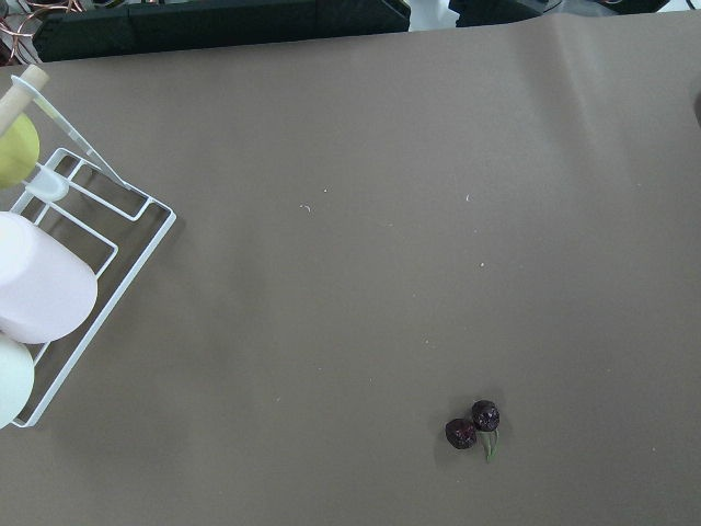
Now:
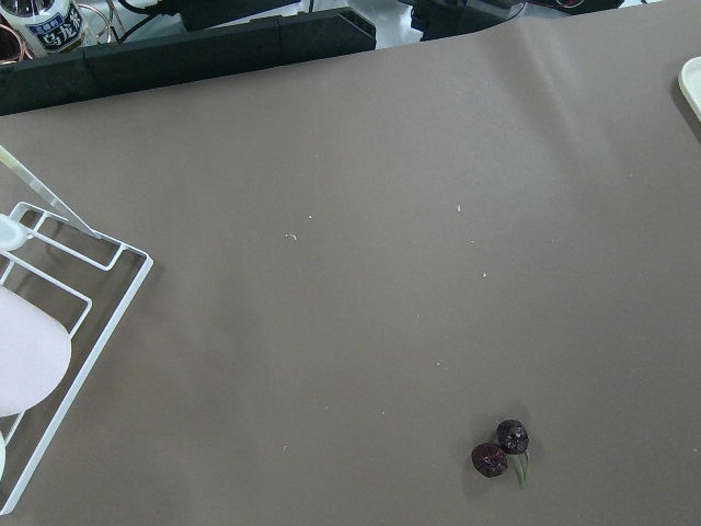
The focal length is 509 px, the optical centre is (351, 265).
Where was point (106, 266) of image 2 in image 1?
[133, 217]
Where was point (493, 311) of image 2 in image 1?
[485, 300]
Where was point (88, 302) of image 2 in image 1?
[114, 248]
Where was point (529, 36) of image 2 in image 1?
[562, 33]
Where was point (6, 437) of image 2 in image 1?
[34, 358]
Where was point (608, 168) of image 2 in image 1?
[618, 174]
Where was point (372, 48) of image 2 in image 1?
[405, 30]
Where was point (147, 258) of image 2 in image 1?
[171, 213]
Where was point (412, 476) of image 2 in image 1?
[389, 438]
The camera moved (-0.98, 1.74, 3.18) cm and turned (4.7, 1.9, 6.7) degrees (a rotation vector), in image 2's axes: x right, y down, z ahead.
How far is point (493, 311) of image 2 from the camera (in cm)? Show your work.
Same point in image 1: (485, 300)
Lens distortion: small
Without the rotation = (485, 300) rotated by (-4.7, -1.9, -6.7) degrees = (474, 327)
Disparity in x = 474 − 493 = -19 px
Pixels from centre = 474 − 351 = 123 px
Depth = (focal length × move right − pixels from centre × move ahead) ÷ disparity = (509 × (-0.98) − 123 × 3.18) ÷ (-19) = (-498.82 − 391.14) ÷ (-19) = -889.96 ÷ (-19) = 46.8 cm
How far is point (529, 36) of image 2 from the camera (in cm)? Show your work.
Same point in image 1: (562, 33)
Lens distortion: small
Without the rotation = (562, 33) rotated by (-4.7, -1.9, -6.7) degrees = (511, 63)
Disparity in y = 63 − 36 = 27 px
Pixels from centre = 63 − 265 = -202 px
Depth = (focal length × move down − pixels from centre × move ahead) ÷ disparity = (509 × 1.74 − (-202) × 3.18) ÷ 27 = (885.66 − (-642.36)) ÷ 27 = 1528.02 ÷ 27 = 56.6 cm
